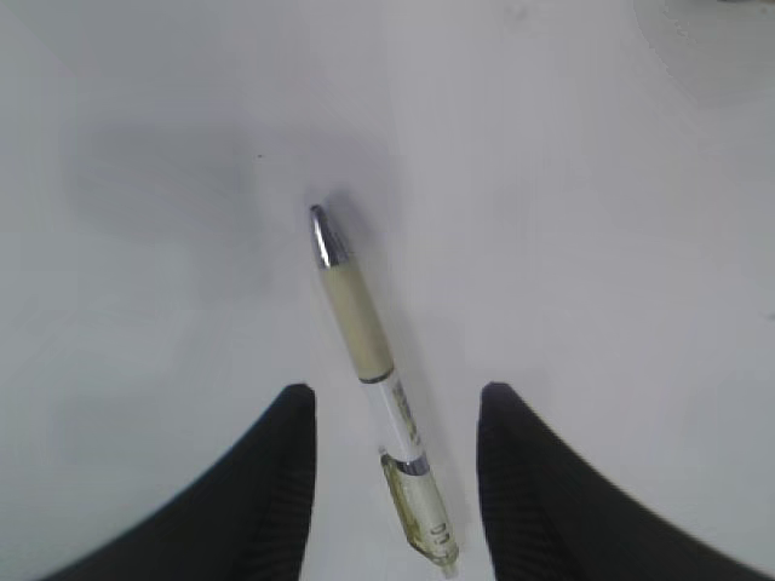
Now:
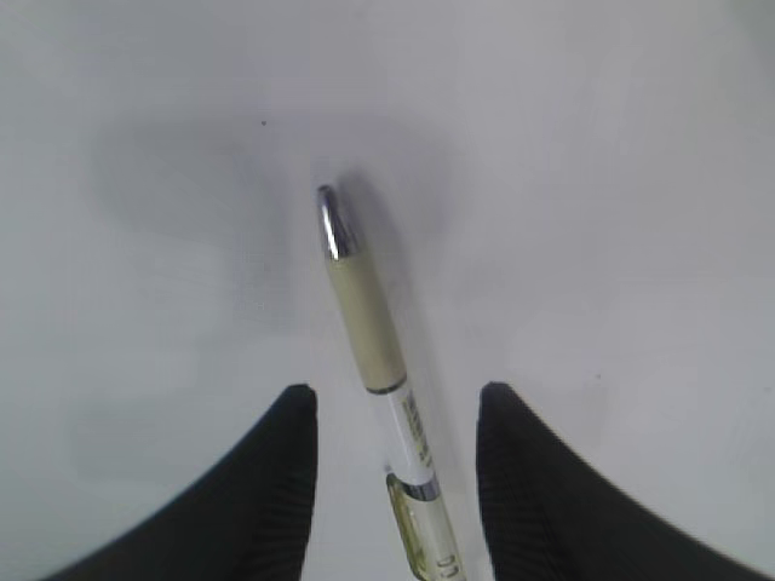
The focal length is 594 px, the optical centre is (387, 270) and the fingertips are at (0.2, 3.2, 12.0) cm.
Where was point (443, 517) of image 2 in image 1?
[433, 489]
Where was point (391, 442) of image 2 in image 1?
[384, 425]
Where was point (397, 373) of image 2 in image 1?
[386, 363]
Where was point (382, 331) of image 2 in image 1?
[371, 327]
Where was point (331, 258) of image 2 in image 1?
[323, 267]
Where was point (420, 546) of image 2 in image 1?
[414, 518]
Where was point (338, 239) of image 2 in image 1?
[329, 249]
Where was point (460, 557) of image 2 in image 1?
[451, 525]
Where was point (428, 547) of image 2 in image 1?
[421, 517]
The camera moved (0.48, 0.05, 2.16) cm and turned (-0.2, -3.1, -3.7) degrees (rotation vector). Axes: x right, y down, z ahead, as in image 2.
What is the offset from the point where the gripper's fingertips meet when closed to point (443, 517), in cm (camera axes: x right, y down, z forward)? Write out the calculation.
Match in image 1: (433, 489)
Lens distortion: small
Corrected for the turn = (433, 489) rotated by (0.2, 3.1, 3.7) degrees = (451, 491)
Parallax in y = 491 - 517 = -26 px
Pixels from centre = 491 - 270 = 221 px
Depth = (focal length × move down - pixels from centre × move ahead) / parallax = (594 × 0.05 - 221 × 2.16) / (-26) = (29.7 - 477.36) / (-26) = -447.66 / (-26) = 17.2 cm
Right of the camera = (x - centre x) × depth / focal length = (443 - 387) × 17.2 / 594 = 1.6 cm
Down from the camera = (y - centre y) × depth / focal length = (517 - 270) × 17.2 / 594 = 7.2 cm
Offset = (right, down, depth) - fingertips = (1.6, 7.2, 17.2) - (0.2, 3.2, 12.0) = (1.4, 4.0, 5.2) cm
Between the fingers? no
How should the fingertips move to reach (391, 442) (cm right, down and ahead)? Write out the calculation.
Match in image 1: (384, 425)
Lens distortion: small
Corrected for the turn = (384, 425) rotated by (0.2, 3.1, 3.7) degrees = (406, 423)
Parallax in y = 423 - 442 = -19 px
Pixels from centre = 423 - 270 = 153 px
Depth = (focal length × move down - pixels from centre × move ahead) / parallax = (594 × 0.05 - 153 × 2.16) / (-19) = (29.7 - 330.48) / (-19) = -300.78 / (-19) = 15.8 cm
Right of the camera = (x - centre x) × depth / focal length = (391 - 387) × 15.8 / 594 = 0.1 cm
Down from the camera = (y - centre y) × depth / focal length = (442 - 270) × 15.8 / 594 = 4.6 cm
Offset = (right, down, depth) - fingertips = (0.1, 4.6, 15.8) - (0.2, 3.2, 12.0) = (-0.1, 1.4, 3.8) cm
Between the fingers? no
